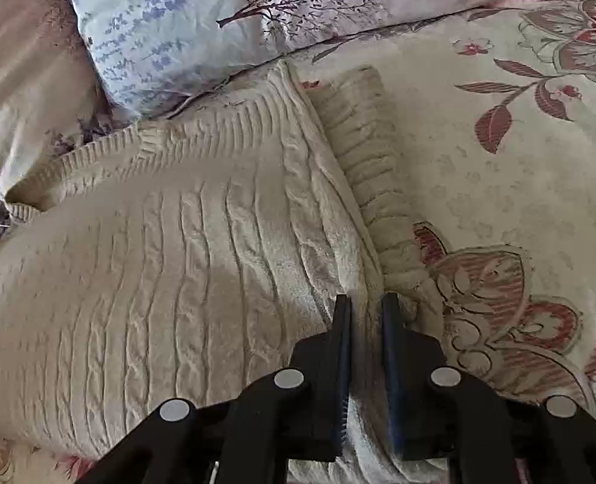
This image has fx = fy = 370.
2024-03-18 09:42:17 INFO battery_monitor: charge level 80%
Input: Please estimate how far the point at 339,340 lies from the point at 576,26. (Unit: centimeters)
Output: 28.2
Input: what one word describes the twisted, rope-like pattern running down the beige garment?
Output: cables
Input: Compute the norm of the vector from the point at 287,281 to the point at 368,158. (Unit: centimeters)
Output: 6.7
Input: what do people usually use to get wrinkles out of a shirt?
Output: an iron or a steamer
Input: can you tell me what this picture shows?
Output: a black two-fingered gripper is at a folded edge of a beige knit garment on floral fabric, with pillows behind it.
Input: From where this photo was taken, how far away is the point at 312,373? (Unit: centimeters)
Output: 8.7
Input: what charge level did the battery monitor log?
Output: 80%
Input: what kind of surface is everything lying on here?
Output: it's all lying on pale fabric printed with reddish flowers and leaves, like bedding.
